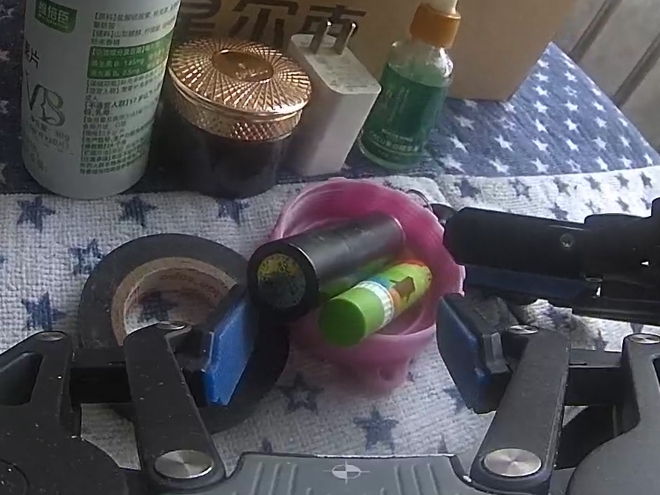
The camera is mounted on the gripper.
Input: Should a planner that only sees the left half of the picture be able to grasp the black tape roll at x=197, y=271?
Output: Yes.
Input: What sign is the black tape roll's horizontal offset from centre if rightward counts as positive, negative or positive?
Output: Negative.
